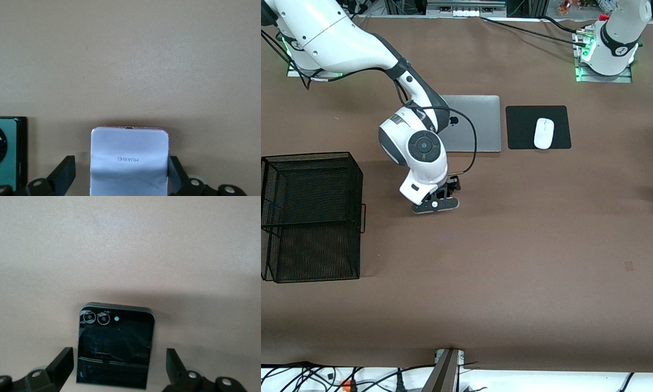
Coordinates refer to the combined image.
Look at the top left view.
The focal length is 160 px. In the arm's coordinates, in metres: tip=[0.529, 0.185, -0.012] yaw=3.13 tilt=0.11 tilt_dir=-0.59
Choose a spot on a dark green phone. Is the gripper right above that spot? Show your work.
Dark green phone: pixel (10, 153)
Going straight down, the gripper lands at: (121, 159)
Gap right in the image ≈ -0.114 m
Gap up in the image ≈ 0.010 m
Image right, in the arm's axes = (cos(yaw), sin(yaw)) = (cos(3.13), sin(3.13)) = (-1.000, 0.012)
Image up, in the arm's axes = (-sin(yaw), cos(yaw)) = (-0.012, -1.000)
Move = gap right · image right + gap up · image up = -0.114 · (-1.000, 0.012) + 0.010 · (-0.012, -1.000) = (0.114, -0.011) m
Goal = tip + move = (0.529, 0.185) + (0.114, -0.011) = (0.643, 0.174) m
Length of the move = √(0.114² + (-0.011)²) = 0.115 m
Lined up (within 0.02 m)? 0.115 ≥ 0.02, so no
